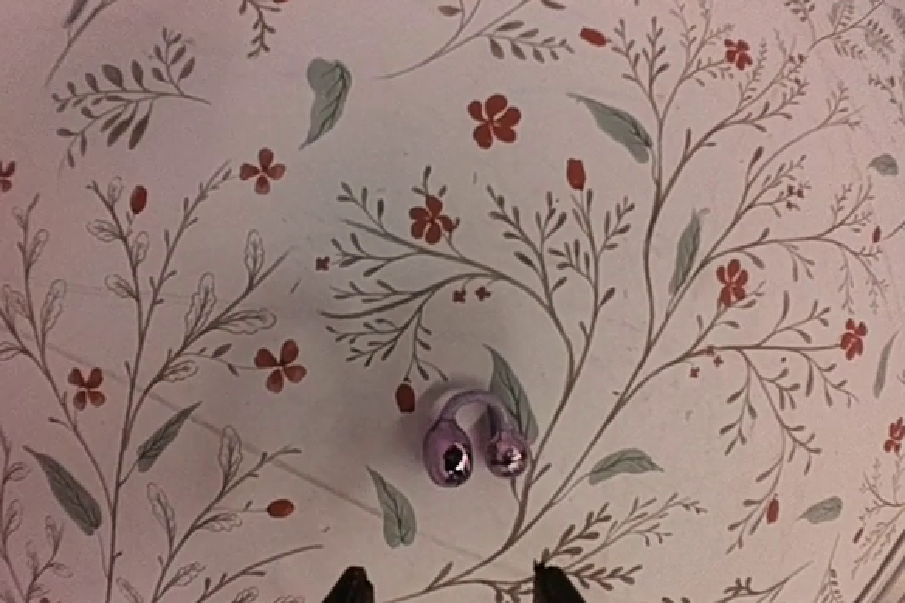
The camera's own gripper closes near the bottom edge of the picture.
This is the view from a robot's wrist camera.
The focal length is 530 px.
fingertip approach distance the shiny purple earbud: 2.0 inches
